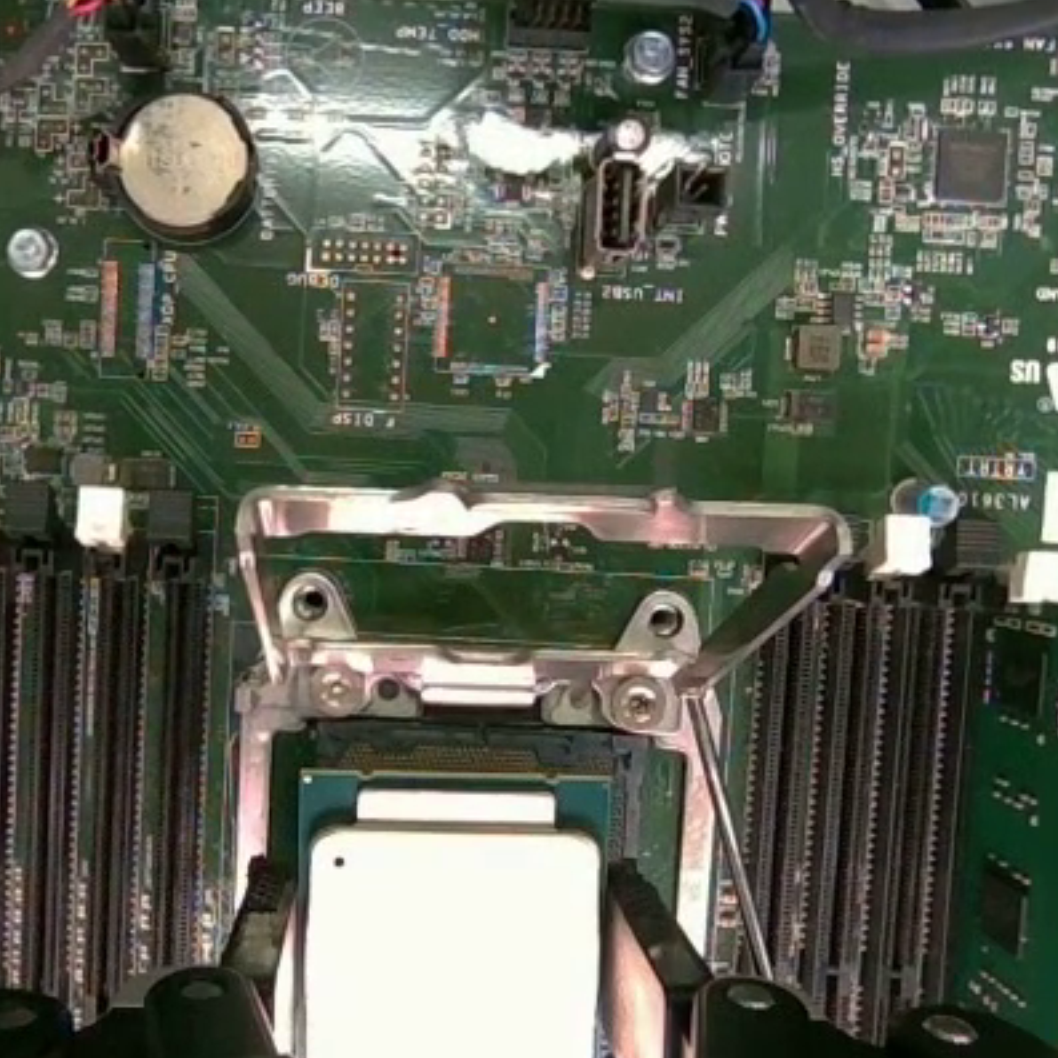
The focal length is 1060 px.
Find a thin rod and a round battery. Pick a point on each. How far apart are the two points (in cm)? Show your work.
Thin rod: at (734, 862), depth ≈ 16.8 cm
Round battery: at (190, 163), depth ≈ 16.0 cm
Offset in the image plane ≈ 13.8 cm
Depth offset = 16.8 - 16.0 = 0.8 cm
Total distance = sqrt(offset in the image plane^2 + depth offset^2) = sqrt(13.8^2 + 0.8^2) = 13.8 cm
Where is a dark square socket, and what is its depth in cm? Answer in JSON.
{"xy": [467, 752], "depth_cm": 15.9}
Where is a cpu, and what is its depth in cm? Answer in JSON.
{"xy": [454, 931], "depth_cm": 14.8}
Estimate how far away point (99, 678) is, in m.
0.167
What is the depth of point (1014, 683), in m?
0.155
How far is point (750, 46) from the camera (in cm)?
14.9
